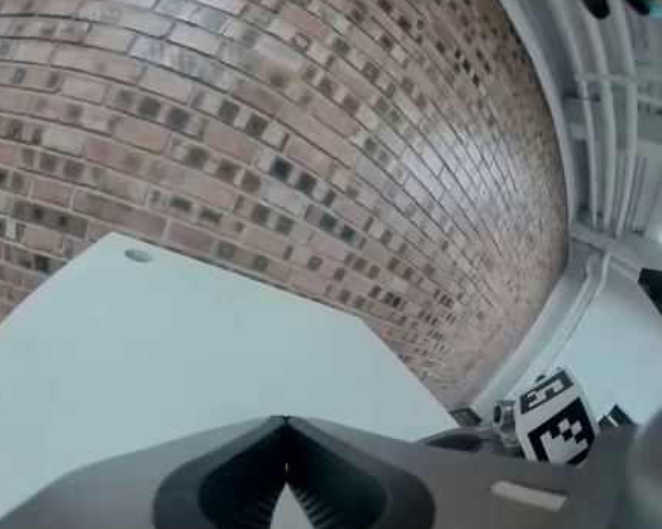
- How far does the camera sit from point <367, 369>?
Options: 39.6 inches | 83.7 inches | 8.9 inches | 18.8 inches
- 18.8 inches
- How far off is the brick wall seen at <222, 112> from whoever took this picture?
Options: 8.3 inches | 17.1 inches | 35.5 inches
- 17.1 inches
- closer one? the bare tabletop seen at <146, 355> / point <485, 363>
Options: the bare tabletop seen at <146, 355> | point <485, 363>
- the bare tabletop seen at <146, 355>
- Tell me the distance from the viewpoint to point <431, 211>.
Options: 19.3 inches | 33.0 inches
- 33.0 inches
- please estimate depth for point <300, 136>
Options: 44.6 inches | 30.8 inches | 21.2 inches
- 21.2 inches
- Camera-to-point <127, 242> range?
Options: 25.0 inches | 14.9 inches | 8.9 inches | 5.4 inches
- 14.9 inches
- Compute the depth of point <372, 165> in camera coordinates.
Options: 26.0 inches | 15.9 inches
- 26.0 inches
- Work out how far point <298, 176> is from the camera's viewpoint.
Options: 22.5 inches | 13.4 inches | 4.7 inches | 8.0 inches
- 22.5 inches
